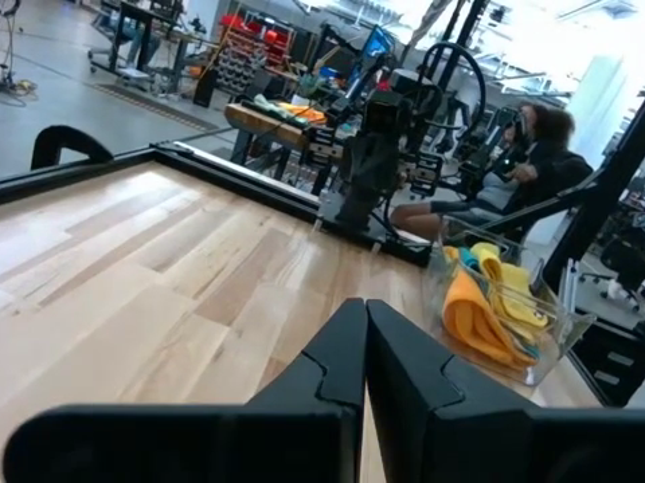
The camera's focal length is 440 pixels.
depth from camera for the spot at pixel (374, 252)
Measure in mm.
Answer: 752 millimetres
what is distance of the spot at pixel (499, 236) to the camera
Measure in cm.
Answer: 72.5 centimetres
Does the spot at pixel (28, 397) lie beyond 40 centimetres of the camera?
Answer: nope
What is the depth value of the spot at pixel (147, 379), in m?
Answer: 0.319 metres
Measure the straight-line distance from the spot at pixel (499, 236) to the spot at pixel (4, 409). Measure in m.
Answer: 0.682 metres
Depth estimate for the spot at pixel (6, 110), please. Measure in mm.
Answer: 3462 millimetres
